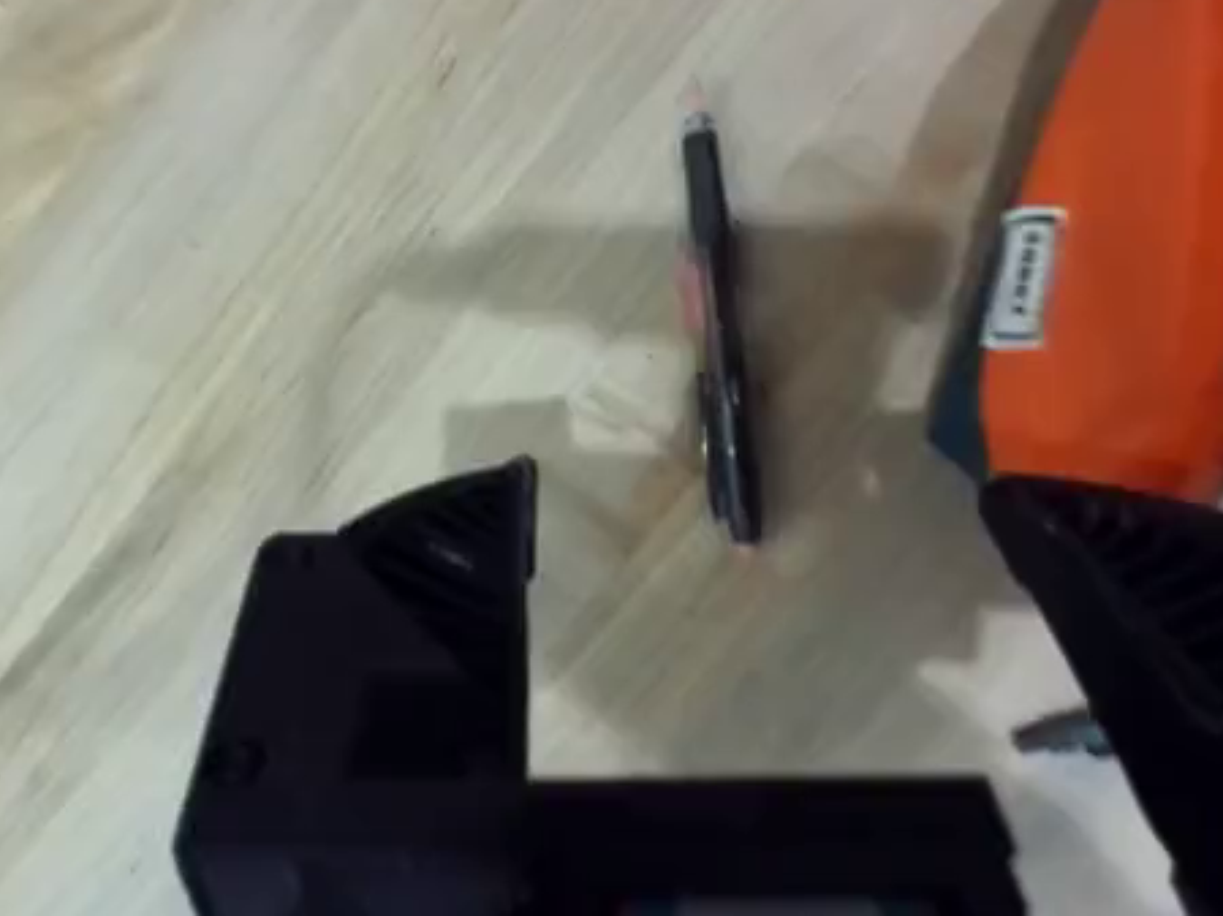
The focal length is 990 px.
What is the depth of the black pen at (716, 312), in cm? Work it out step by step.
Physical size ≈ 13.8 cm
Endpoints: (699, 109), (736, 543)
Size in the image = √((736 - 699)² + (543 - 109)²) = 436 px
Depth = focal length · physical size / size in the image = 990 · 13.8 / 436 = 31.3 cm
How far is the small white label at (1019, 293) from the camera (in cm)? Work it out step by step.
Physical size ≈ 3.9 cm
Endpoints: (1010, 350), (1033, 208)
Size in the image = √((1033 - 1010)² + (350 - 208)²) = 144 px
Depth = focal length · physical size / size in the image = 990 · 3.9 / 144 = 26.8 cm
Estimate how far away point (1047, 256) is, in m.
0.262
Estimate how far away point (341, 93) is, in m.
0.330
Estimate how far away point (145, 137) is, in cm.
33.8
